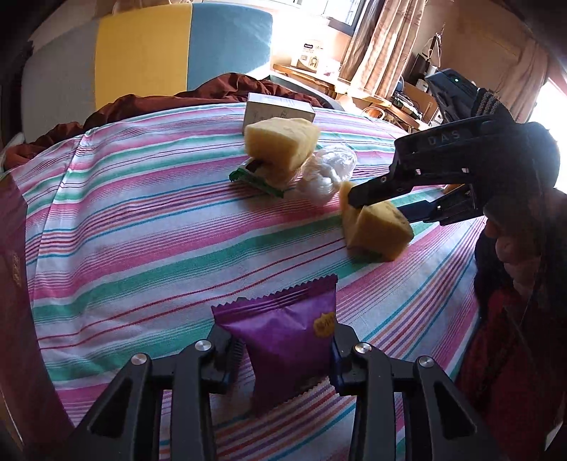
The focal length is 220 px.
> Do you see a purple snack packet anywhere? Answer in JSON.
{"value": true}
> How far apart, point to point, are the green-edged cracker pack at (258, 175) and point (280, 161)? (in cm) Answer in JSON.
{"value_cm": 2.5}
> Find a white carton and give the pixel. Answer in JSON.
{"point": [279, 110]}
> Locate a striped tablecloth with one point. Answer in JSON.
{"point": [141, 220]}
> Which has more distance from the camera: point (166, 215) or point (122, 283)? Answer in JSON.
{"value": "point (166, 215)"}
